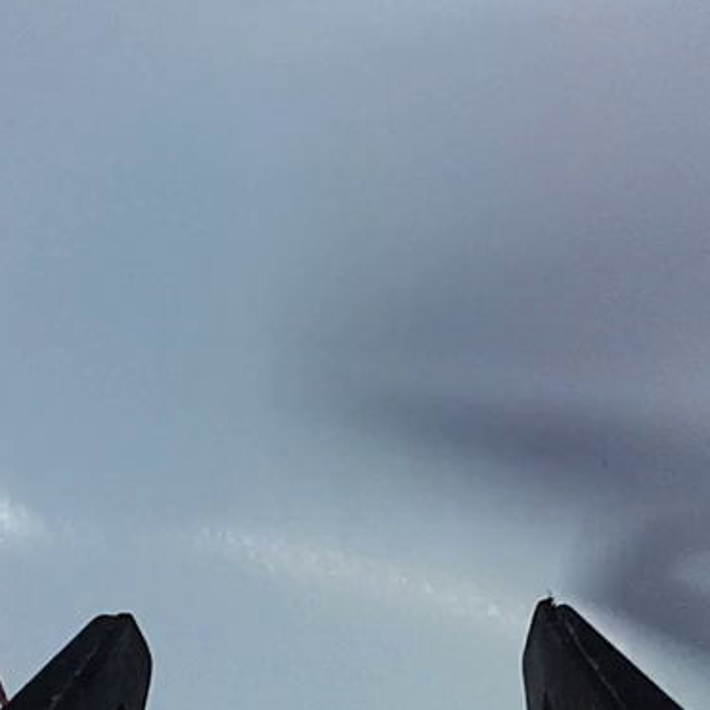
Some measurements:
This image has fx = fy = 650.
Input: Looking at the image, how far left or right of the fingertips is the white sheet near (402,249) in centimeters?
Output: right: 1.3 cm
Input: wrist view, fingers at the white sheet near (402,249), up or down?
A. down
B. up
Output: B
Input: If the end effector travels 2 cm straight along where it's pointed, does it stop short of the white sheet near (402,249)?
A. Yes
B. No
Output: A
